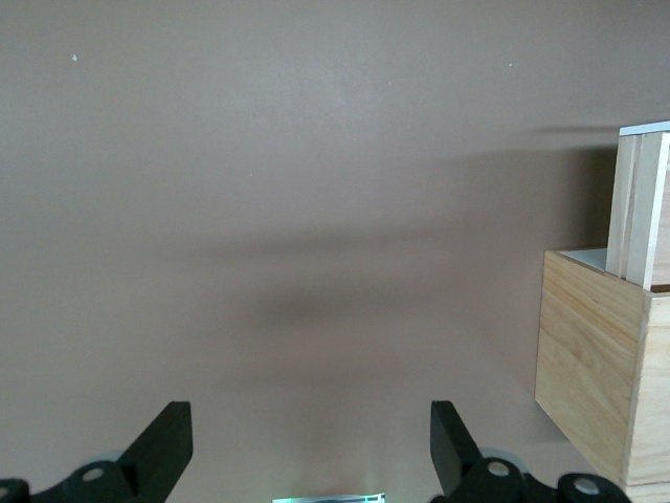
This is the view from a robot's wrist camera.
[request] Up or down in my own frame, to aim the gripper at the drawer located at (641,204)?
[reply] up
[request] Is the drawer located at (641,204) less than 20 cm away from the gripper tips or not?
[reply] no
